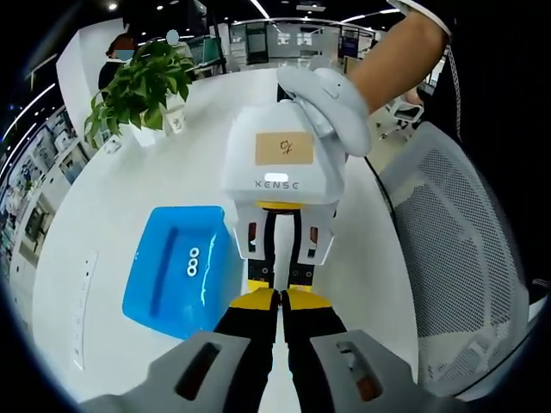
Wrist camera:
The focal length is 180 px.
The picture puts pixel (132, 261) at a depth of 22.6 centimetres.
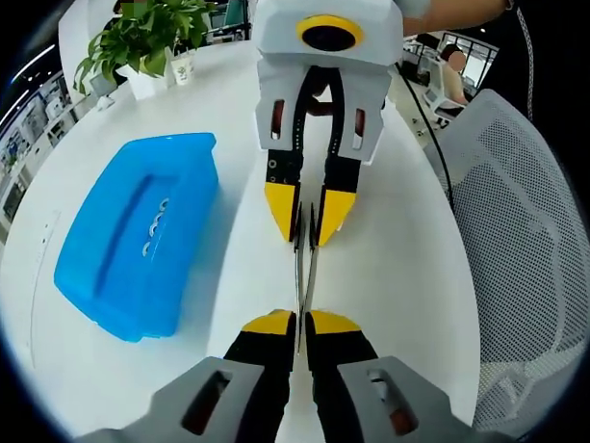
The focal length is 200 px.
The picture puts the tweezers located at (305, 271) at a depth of 14.7 centimetres.
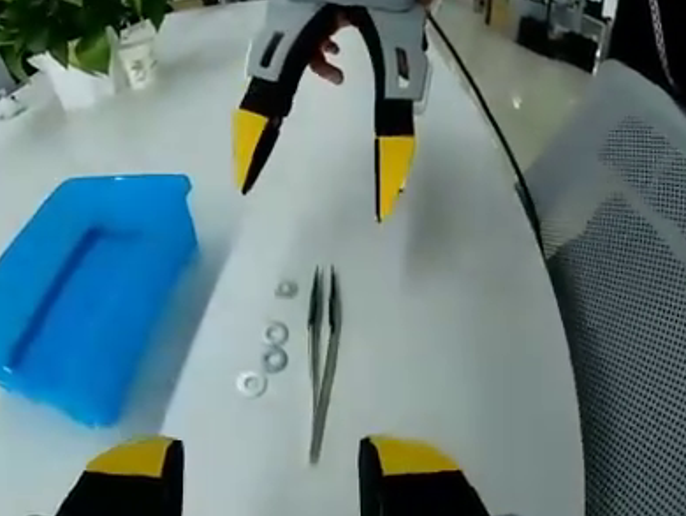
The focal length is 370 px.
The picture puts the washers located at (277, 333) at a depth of 20.8 centimetres.
